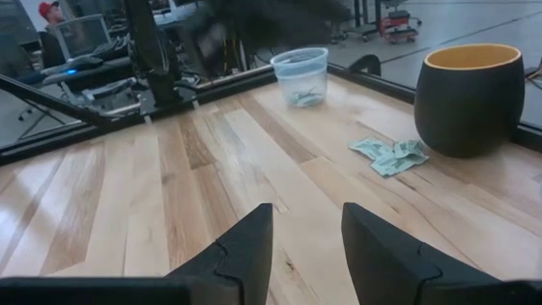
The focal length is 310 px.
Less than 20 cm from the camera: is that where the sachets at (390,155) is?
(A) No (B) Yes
A

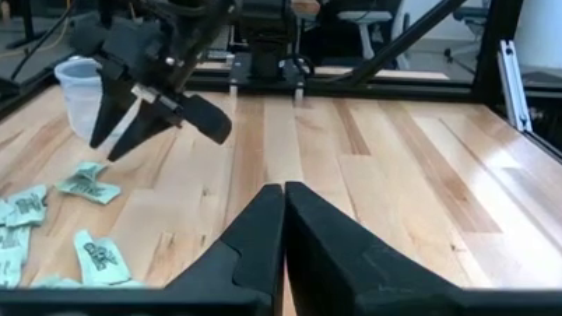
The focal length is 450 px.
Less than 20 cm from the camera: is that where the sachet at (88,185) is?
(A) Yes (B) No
B

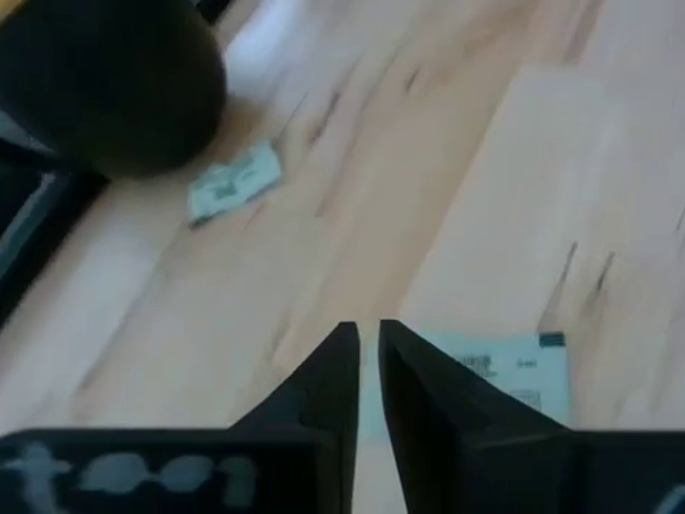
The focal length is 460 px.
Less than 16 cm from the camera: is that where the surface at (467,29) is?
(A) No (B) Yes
A

